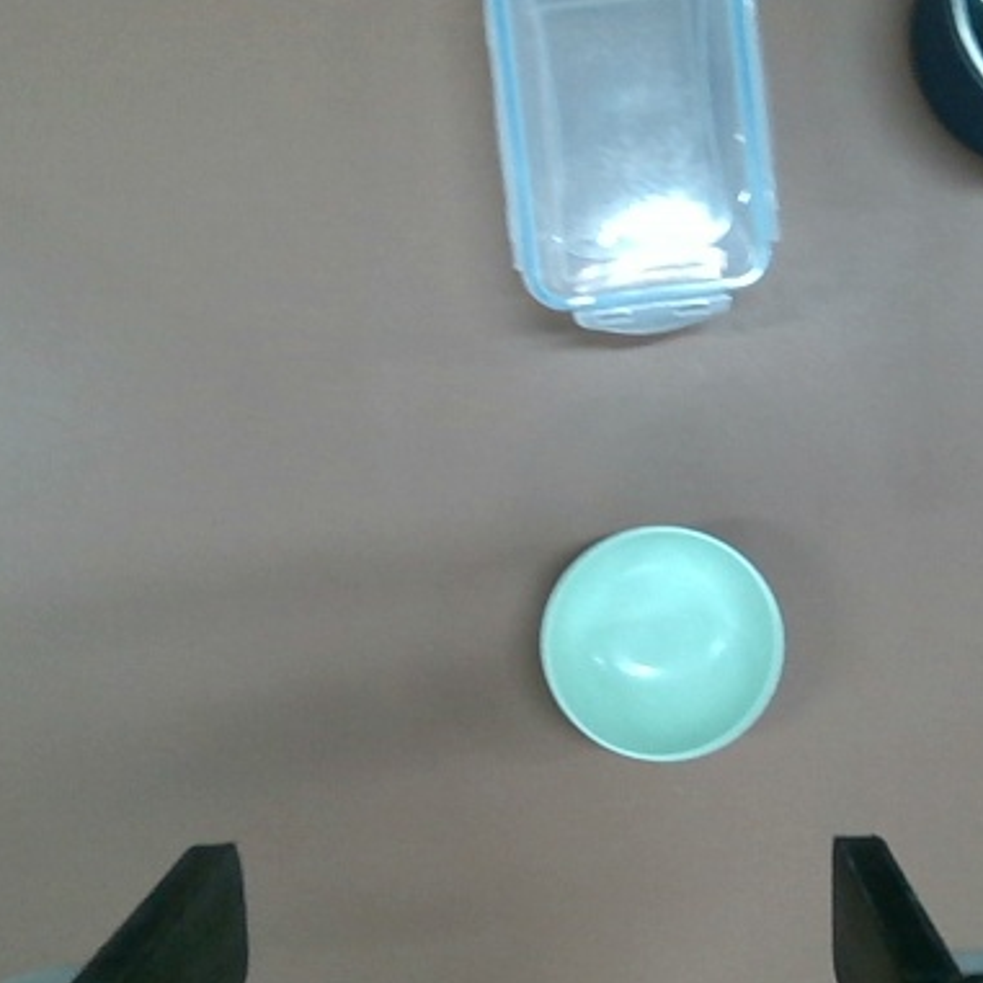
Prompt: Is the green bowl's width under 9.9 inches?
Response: Yes

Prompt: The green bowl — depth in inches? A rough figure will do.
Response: Around 24 inches

